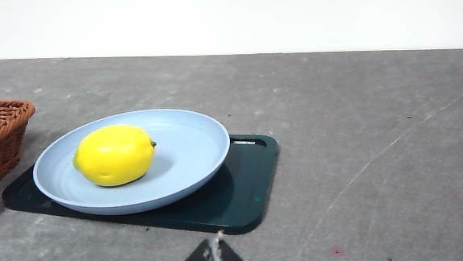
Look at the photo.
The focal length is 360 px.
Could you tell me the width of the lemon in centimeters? The real width of the lemon is roughly 7.5 centimetres.
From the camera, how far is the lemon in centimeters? Relative to the camera, the lemon sits at a depth of 33.6 centimetres.
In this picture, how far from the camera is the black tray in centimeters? Looking through the camera, the black tray is about 33.5 centimetres away.
